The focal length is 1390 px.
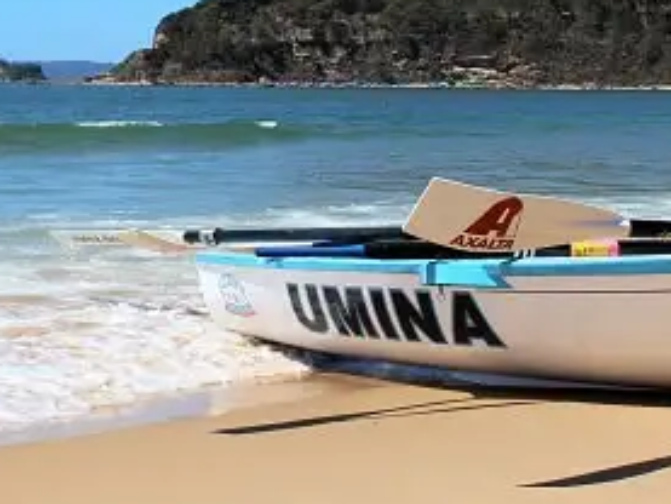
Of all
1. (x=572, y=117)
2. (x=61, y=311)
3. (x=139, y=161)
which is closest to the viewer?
(x=61, y=311)

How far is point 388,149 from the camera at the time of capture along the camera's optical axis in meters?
32.3

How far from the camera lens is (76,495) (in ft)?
17.7

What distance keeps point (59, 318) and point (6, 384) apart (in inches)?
70.0

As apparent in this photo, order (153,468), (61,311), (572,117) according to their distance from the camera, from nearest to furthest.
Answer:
1. (153,468)
2. (61,311)
3. (572,117)

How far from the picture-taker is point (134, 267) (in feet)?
37.5

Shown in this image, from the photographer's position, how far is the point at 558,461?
5932 mm

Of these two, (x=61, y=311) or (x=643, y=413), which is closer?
(x=643, y=413)

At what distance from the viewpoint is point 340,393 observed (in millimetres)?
7366

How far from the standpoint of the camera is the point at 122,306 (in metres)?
9.48

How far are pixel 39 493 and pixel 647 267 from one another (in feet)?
9.78

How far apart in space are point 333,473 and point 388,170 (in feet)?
62.2

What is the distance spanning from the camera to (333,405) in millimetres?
7037

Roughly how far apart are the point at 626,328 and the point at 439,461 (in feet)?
4.57

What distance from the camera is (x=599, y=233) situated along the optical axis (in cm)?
780

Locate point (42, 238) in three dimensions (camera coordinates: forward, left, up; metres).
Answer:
(13.28, 2.83, 0.13)

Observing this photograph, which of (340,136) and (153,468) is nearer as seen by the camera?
(153,468)

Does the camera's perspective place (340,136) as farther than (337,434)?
Yes

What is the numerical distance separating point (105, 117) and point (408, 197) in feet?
154

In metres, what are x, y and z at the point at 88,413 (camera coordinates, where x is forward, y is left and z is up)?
(6.81, 1.21, -0.79)

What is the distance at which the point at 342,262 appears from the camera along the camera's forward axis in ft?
24.9

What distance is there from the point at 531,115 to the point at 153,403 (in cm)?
5588

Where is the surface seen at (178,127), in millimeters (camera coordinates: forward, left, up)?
(41566, 4769, 3773)
